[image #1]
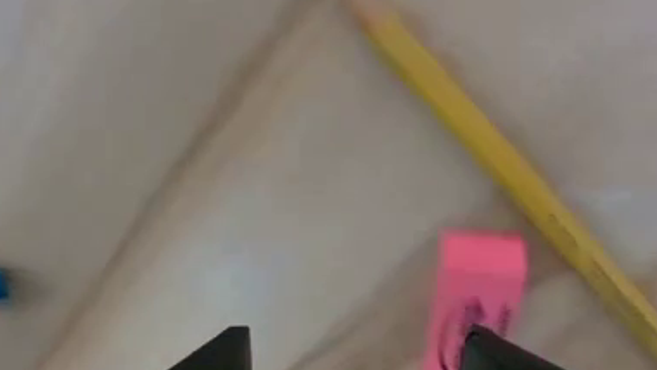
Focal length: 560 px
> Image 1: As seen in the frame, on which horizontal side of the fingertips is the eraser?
right
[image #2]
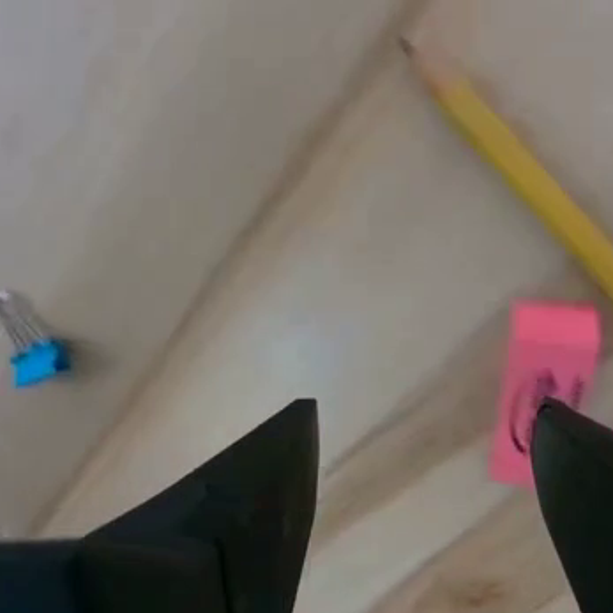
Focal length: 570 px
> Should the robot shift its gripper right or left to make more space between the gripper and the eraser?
left
